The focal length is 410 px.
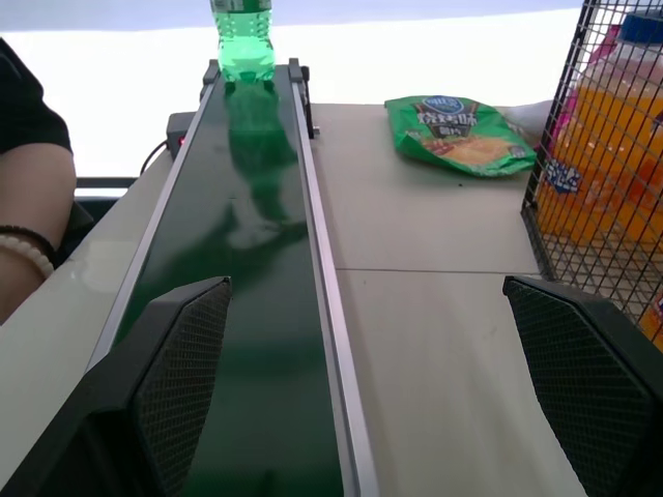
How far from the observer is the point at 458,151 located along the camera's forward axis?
426mm

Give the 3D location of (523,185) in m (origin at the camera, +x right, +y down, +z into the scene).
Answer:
(0.188, -0.064, 0.395)

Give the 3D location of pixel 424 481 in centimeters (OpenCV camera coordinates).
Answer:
(4.2, 10.4, 18.1)

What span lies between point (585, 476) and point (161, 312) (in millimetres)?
82

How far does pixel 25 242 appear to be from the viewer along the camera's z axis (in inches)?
14.09

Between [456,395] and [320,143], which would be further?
[320,143]

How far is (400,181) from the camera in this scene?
1.315ft

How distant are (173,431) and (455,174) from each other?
1.282 ft

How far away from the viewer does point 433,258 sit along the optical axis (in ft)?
1.009

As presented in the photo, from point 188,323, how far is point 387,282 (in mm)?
223

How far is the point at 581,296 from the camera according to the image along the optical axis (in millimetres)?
78

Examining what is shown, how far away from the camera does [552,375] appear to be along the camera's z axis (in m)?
0.082

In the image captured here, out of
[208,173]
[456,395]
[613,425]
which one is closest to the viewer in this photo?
[613,425]

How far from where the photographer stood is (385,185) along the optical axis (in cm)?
39.4

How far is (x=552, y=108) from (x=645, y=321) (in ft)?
0.530

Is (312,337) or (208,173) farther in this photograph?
(208,173)

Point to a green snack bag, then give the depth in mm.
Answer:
(460, 120), 468 mm

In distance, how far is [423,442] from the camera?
0.642 feet
